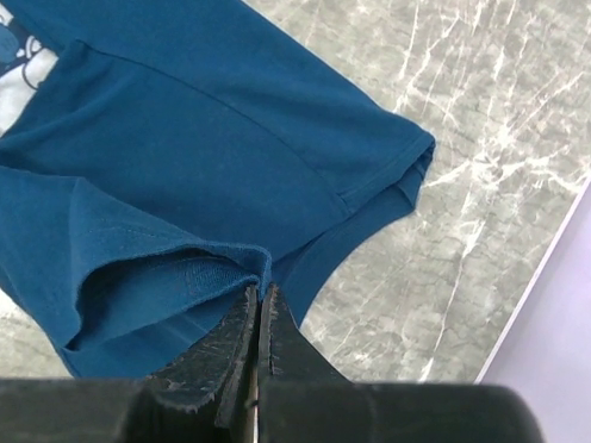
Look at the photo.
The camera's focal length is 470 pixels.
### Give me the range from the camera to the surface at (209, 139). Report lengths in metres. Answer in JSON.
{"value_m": 0.308}

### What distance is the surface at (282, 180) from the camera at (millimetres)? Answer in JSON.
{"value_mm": 317}

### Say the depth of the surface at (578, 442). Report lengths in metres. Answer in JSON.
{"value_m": 0.279}

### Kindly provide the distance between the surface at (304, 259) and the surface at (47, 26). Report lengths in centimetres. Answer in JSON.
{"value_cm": 22.3}

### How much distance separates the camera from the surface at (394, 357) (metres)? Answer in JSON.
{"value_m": 0.340}

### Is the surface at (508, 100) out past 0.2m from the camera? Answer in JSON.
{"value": true}

